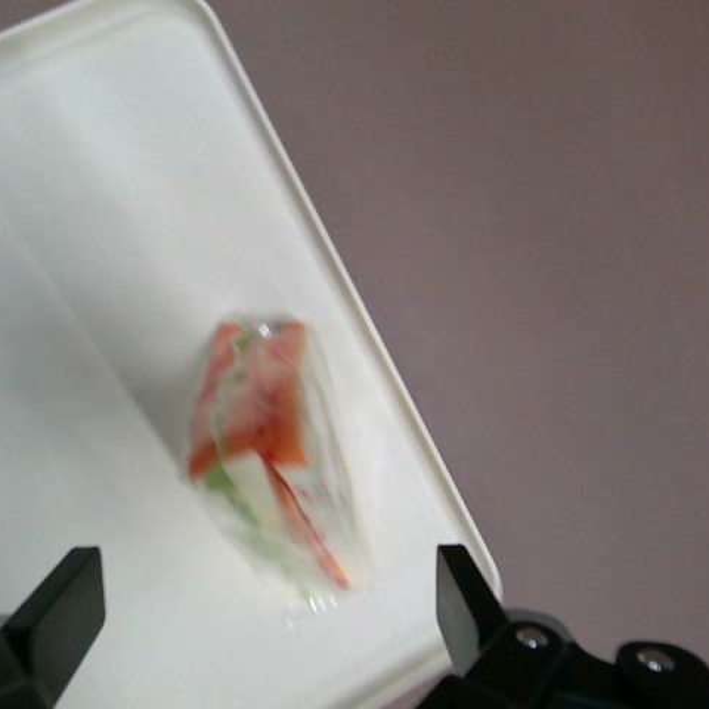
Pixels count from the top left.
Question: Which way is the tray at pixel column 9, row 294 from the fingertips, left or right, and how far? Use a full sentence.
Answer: I need to move sideways to line up with the tray at pixel column 9, row 294, and the move is 136 mm to the left.

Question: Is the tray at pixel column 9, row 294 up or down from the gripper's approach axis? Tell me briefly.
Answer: It's up in the gripper's frame.

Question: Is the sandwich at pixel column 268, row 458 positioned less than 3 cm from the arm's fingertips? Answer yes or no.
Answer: no

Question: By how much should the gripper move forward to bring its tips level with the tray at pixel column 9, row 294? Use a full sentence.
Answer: The fingertips would draw even with the tray at pixel column 9, row 294 after a forward move of 127 mm.

